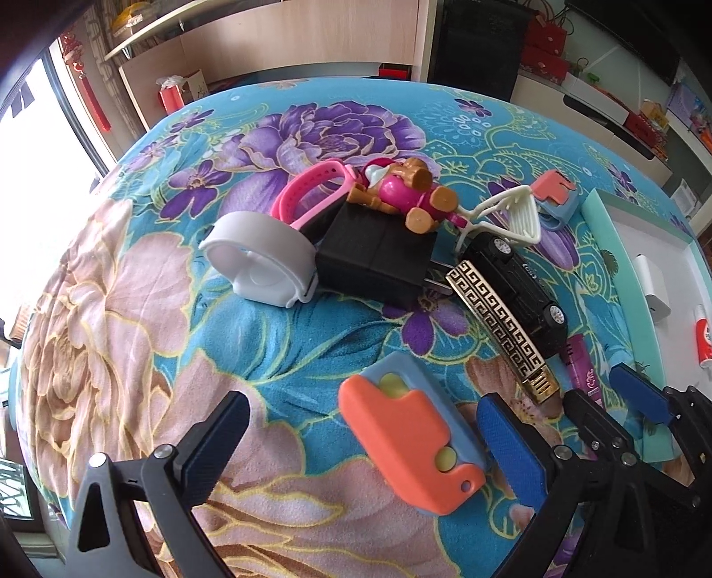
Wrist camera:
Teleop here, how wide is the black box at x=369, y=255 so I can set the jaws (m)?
0.050m
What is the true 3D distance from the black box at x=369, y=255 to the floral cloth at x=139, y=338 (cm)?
14.8cm
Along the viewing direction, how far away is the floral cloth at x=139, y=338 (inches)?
5.1in
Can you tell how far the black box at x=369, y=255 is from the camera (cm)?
12.1cm
